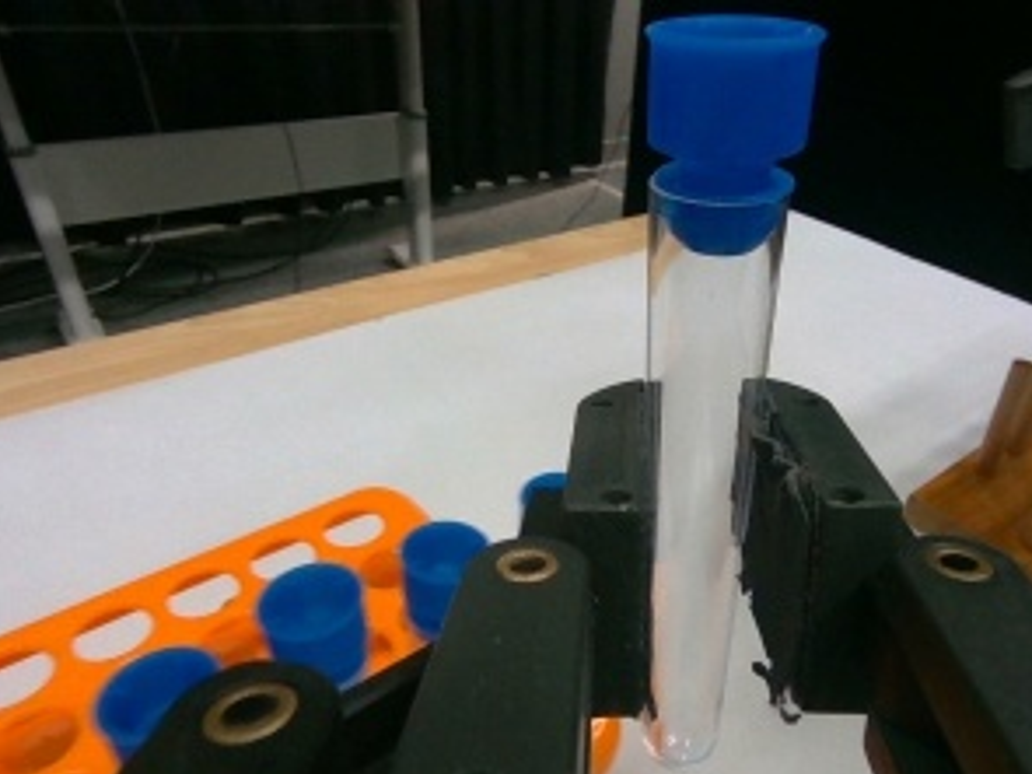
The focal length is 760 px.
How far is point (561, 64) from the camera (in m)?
2.472
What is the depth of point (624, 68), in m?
2.675
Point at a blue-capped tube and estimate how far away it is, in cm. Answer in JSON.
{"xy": [732, 61], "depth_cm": 6.0}
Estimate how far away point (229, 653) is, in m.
0.196
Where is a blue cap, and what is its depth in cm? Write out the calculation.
Pixel: (309, 607)
Opposite edges: (264, 625), (365, 625)
Apparent span = 365 - 264 = 101 px
Actual span ≈ 1.5 cm
Depth = focal length * actual span / apparent span = 760 * 1.5 / 101 = 11.3 cm
